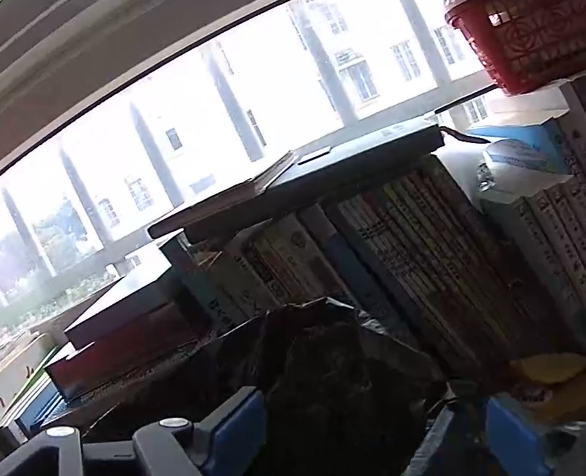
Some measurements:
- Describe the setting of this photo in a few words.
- Indoors, beside a bright window
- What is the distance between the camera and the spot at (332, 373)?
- 27.4 cm
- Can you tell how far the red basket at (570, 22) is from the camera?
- 33.4 cm
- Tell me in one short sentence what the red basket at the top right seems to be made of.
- It seems to be made of plastic.
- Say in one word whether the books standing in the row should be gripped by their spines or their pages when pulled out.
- Spines
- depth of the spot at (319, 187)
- 39.0 cm
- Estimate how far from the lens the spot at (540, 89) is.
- 34.7 cm
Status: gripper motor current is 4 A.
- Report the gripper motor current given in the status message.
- 4 A
